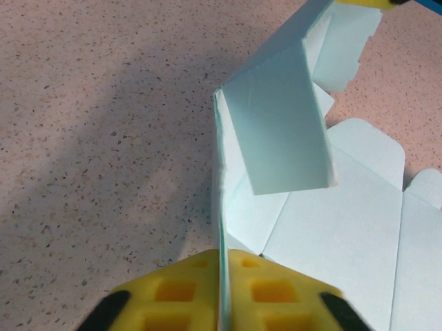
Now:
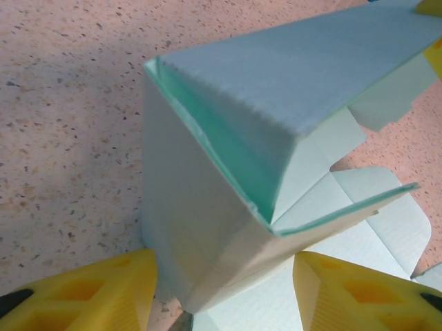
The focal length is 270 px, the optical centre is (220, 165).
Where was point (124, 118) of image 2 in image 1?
[195, 139]
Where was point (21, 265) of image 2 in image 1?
[170, 242]
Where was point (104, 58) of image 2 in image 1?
[170, 101]
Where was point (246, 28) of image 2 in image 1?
[257, 41]
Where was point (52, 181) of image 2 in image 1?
[168, 191]
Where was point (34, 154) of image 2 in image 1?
[153, 177]
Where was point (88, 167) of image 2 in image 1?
[185, 177]
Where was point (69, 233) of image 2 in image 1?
[188, 219]
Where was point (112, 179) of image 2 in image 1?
[201, 182]
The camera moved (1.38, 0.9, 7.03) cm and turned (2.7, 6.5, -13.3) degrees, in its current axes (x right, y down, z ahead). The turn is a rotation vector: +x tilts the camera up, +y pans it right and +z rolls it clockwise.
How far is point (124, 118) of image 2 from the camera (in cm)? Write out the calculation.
In image 1: (195, 139)
Lens distortion: small
With the camera's turn undone = (195, 139) rotated by (-2.7, -6.5, 13.3) degrees = (169, 143)
Parallax in x = 169 - 124 = 45 px
Pixels from centre = 169 - 220 = -51 px
Depth = (focal length · move right - pixels from centre · move ahead) / parallax = (270 · 1.38 - (-51) · 7.03) / 45 = (372.6 - (-358.53)) / 45 = 731.13 / 45 = 16.2 cm
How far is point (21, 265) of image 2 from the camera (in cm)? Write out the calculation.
In image 1: (170, 242)
Lens distortion: small
With the camera's turn undone = (170, 242) rotated by (-2.7, -6.5, 13.3) degrees = (118, 241)
Parallax in x = 118 - 21 = 97 px
Pixels from centre = 118 - 220 = -102 px
Depth = (focal length · move right - pixels from centre · move ahead) / parallax = (270 · 1.38 - (-102) · 7.03) / 97 = (372.6 - (-717.06)) / 97 = 1089.66 / 97 = 11.2 cm
